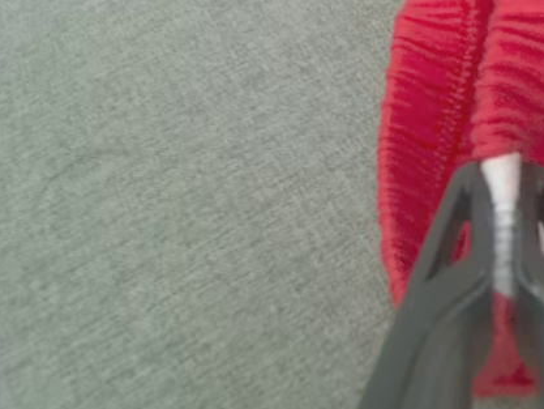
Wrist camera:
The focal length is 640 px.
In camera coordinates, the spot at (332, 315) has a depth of 4.9 inches.
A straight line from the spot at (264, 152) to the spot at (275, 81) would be 0.8 inches long.
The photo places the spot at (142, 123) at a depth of 6.5 inches.
